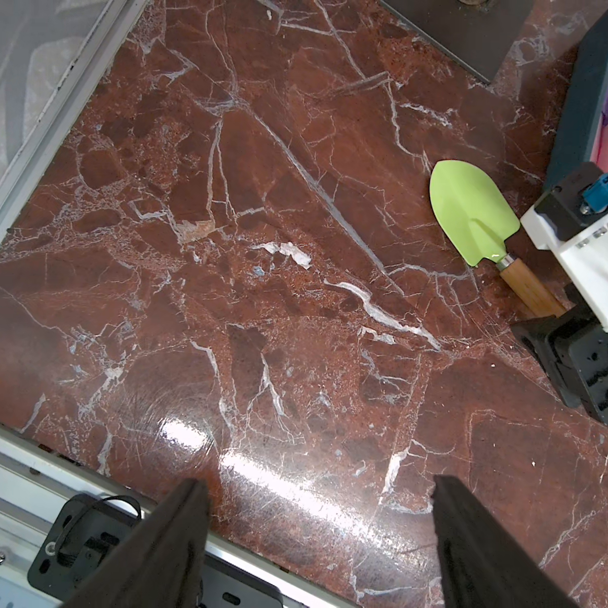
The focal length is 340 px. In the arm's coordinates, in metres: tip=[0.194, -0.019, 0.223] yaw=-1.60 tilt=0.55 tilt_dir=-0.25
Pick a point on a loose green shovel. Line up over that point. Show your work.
Loose green shovel: pixel (473, 213)
Where the gripper would land: (286, 379)
Offset right in the image: about 0.182 m
Offset up in the image: about 0.148 m
Image right, in the arm's axes = (cos(yaw), sin(yaw)) = (cos(-1.60), sin(-1.60)) = (-0.029, -1.000)
Image up, in the arm's axes = (-sin(yaw), cos(yaw)) = (1.000, -0.029)
Move = offset right * image right + offset up * image up = 0.182 * (-0.029, -1.000) + 0.148 * (1.000, -0.029) = (0.143, -0.186) m
Goal = tip + move = (0.194, -0.019) + (0.143, -0.186) = (0.337, -0.205) m
Distance to move = sqrt(0.143^2 + (-0.186)^2) = 0.235 m
Lined up to begin with (within 0.02 m)? 0.235 >= 0.02, so no
